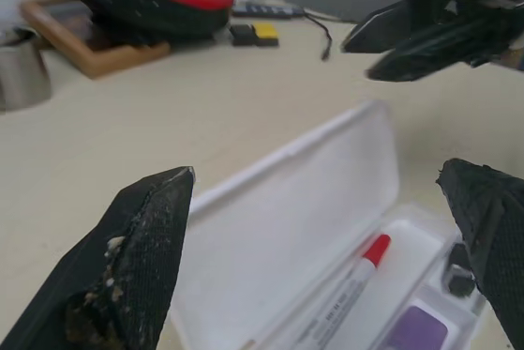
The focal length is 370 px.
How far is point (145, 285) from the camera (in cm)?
6.8
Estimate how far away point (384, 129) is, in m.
0.290
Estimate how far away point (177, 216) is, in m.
0.088
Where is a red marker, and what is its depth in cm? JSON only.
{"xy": [322, 327], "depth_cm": 22.6}
